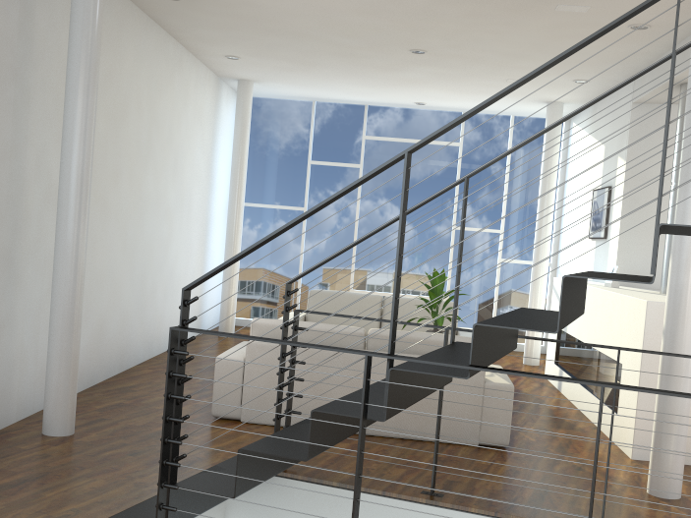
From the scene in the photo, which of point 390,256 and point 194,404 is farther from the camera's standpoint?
point 390,256

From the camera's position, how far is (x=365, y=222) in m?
9.11

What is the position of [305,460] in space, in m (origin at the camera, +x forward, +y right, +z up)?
(2.77, -0.13, -0.64)

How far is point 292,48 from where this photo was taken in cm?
653

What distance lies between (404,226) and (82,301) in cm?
204

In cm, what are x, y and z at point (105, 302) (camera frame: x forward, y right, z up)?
(546, -151, -27)

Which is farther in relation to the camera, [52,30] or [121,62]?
[121,62]

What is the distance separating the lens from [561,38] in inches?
219

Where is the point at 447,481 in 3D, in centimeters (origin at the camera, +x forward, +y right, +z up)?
(388, 46, -99)

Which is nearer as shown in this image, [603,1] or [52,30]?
[52,30]

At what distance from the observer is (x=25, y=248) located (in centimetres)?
423

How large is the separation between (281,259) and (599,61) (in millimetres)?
4146

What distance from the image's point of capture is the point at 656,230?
2.42 m

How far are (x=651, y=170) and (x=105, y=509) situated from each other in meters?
4.81

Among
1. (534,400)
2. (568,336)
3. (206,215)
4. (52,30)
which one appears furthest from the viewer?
(206,215)

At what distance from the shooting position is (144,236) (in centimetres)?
618

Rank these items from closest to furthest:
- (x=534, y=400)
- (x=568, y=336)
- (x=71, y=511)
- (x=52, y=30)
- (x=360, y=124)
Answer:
1. (x=71, y=511)
2. (x=52, y=30)
3. (x=534, y=400)
4. (x=568, y=336)
5. (x=360, y=124)

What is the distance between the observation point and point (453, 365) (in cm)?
254

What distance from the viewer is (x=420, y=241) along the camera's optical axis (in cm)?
907

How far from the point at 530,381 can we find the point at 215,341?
2.78 meters

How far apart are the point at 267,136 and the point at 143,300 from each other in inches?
132

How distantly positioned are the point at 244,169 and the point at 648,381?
15.1 feet

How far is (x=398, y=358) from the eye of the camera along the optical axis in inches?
102
